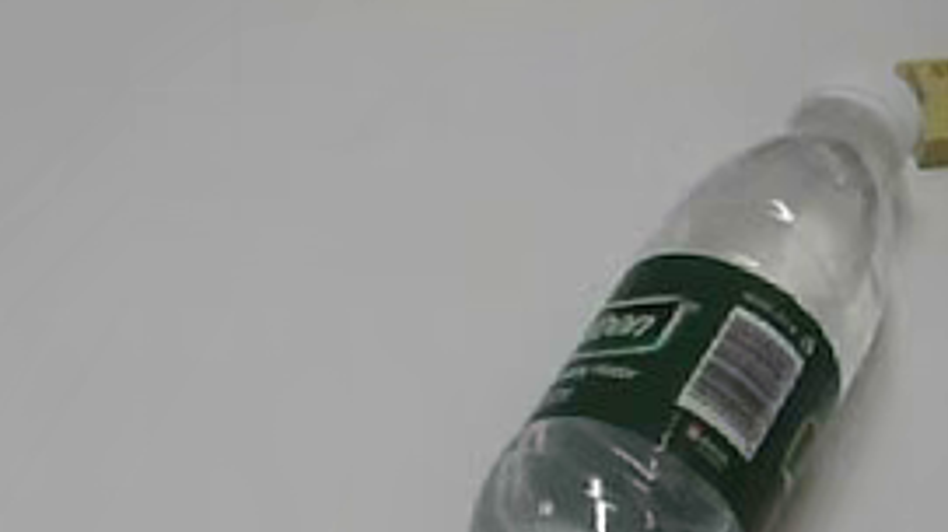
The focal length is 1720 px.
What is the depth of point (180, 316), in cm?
44.0
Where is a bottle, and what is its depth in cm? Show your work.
Location: (680, 411)
Edge pixels: (596, 316), (818, 436)
Span in pixels = √((818 - 596)² + (436 - 316)²) = 252 px
Actual span ≈ 5.6 cm
Distance from the camera = focal length × actual span / span in pixels = 1720 × 5.6 / 252 = 38.2 cm
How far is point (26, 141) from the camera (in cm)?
47.6
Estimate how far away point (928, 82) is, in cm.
48.6
